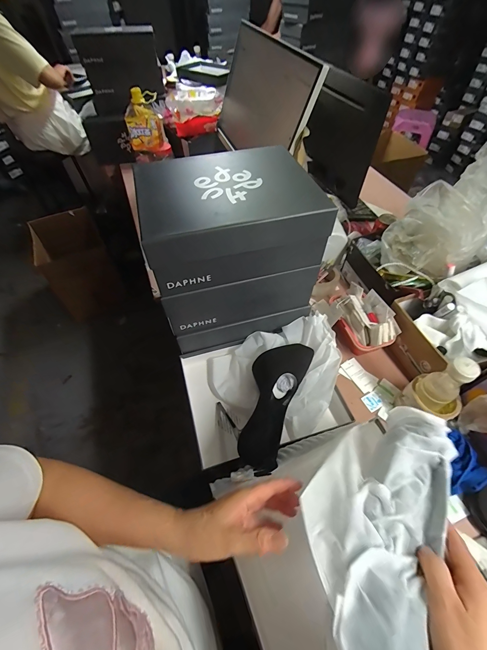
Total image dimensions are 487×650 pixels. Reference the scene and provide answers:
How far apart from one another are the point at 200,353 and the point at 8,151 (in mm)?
1950

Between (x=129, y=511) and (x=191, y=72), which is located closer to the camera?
(x=129, y=511)

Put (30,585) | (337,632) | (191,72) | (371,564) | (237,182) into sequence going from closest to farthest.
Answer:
(30,585) < (337,632) < (371,564) < (237,182) < (191,72)

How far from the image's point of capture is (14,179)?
1.835m

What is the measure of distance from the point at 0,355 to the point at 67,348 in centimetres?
30.9

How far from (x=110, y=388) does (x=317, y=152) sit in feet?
4.351

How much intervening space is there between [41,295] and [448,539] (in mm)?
1959

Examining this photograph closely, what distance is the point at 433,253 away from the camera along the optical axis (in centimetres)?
61.2

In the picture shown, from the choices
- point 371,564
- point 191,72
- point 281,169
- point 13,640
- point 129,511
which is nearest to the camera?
point 13,640

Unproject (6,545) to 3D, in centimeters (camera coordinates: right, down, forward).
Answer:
(-18.1, 16.9, 21.7)

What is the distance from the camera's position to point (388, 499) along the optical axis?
1.028 ft

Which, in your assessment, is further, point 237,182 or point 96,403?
point 96,403

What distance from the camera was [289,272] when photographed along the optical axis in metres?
0.525

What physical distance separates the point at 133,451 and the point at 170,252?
1.067 meters

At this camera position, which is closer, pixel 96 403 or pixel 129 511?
pixel 129 511

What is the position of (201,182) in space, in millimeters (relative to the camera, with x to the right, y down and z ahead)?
(-72, -242, 481)

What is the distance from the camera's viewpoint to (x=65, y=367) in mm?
1407

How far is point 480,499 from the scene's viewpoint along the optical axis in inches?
19.27

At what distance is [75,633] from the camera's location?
204 mm

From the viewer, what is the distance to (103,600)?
237 mm

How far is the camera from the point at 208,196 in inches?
18.12

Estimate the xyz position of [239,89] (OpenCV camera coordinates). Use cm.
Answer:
(-1.4, -90.2, 108.4)

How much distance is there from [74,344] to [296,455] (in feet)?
4.699
